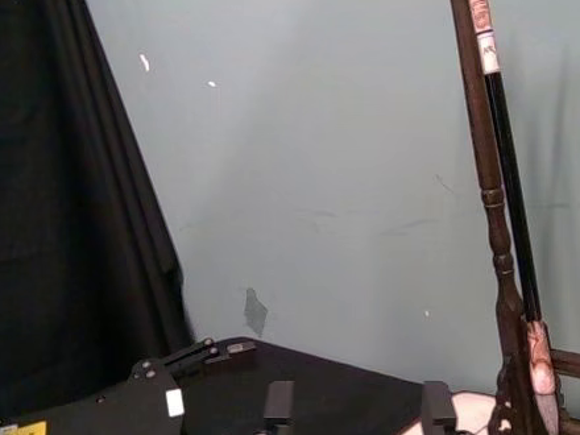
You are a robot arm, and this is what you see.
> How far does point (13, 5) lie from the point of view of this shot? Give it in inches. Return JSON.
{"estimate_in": 33.5}
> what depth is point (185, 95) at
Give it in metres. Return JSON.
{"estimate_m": 0.751}
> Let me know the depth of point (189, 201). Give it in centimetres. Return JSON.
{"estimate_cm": 82.6}
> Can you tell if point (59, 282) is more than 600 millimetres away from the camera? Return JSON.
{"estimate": true}
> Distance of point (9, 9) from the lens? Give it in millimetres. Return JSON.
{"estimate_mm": 845}
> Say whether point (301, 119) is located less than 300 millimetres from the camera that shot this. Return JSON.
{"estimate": false}
